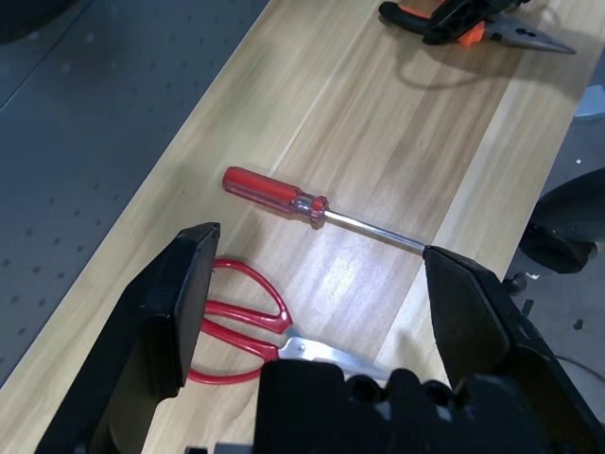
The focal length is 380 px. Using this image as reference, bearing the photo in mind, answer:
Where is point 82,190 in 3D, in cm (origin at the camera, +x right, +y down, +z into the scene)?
(-15.6, -2.8, 26.7)

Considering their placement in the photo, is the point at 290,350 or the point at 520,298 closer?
the point at 290,350

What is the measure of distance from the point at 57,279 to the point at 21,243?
4.3 centimetres

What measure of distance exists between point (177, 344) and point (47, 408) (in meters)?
0.291

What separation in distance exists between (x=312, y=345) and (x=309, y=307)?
27 mm

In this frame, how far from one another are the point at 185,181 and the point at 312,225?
12.3cm

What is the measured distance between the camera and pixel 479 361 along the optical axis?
8.6 centimetres

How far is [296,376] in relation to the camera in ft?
0.204

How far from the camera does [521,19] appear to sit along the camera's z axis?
0.298 metres

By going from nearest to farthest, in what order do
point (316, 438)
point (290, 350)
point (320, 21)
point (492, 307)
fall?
point (316, 438) → point (492, 307) → point (290, 350) → point (320, 21)

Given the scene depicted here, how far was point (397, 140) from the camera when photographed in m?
0.293

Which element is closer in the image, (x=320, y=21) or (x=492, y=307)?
(x=492, y=307)

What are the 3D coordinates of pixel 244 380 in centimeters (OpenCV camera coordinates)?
(-3.9, 10.6, 26.1)

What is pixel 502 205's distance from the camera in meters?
0.259

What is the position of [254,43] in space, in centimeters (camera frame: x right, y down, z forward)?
(-4.3, -17.9, 35.5)

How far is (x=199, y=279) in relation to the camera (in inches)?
4.10

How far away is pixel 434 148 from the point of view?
28.4cm

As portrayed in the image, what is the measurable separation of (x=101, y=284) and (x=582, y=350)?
31.63 inches

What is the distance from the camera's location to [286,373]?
63 mm

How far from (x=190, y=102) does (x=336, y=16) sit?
0.156 metres

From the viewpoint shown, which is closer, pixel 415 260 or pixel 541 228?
pixel 415 260

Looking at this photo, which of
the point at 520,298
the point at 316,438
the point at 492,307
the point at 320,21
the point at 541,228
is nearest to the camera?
the point at 316,438

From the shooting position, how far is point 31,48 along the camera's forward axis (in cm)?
20.8
